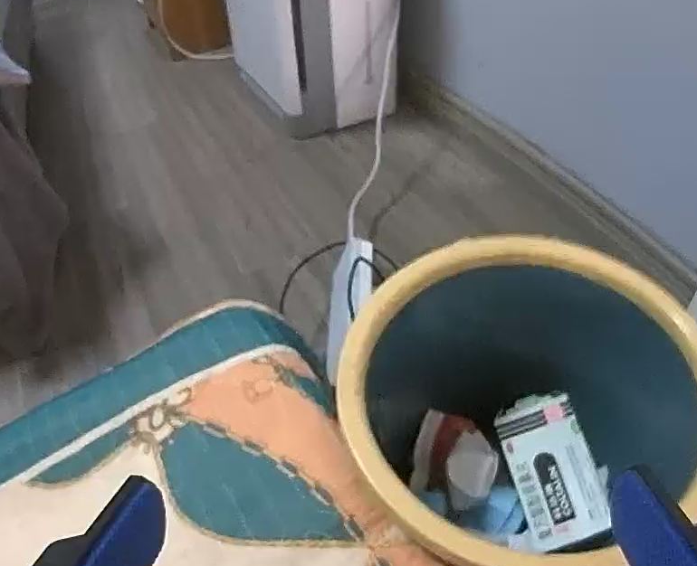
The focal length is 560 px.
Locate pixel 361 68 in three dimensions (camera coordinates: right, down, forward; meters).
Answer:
(0.020, -0.413, 1.017)

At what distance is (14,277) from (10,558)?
0.504 meters

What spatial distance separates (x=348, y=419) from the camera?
1.019ft

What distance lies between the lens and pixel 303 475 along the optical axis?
0.314 metres

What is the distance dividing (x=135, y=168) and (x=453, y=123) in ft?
2.064

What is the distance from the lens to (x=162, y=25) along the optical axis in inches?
54.88

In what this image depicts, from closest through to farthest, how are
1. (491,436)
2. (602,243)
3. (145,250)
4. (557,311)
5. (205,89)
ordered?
(557,311), (491,436), (602,243), (145,250), (205,89)

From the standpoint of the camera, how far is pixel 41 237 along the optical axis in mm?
773

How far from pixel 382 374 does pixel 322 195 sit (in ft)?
1.936

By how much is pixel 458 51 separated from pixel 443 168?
0.742 ft

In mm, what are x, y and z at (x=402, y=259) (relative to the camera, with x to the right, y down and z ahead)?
(77, -35, 799)

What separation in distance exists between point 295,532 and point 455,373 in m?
0.225

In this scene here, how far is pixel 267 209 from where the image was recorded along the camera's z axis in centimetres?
90.7

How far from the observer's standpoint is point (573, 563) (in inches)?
9.39

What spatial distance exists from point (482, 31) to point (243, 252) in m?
0.542

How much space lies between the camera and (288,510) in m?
0.298

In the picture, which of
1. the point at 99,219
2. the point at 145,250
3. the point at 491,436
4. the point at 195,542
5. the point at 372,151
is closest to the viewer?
the point at 195,542

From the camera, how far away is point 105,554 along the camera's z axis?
0.267 ft

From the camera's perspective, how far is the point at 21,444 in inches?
13.08

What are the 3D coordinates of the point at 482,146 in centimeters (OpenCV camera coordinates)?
(24.1, -25.1, 97.7)

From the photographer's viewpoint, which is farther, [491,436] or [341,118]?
[341,118]

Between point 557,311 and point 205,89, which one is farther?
point 205,89

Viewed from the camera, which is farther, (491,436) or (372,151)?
(372,151)
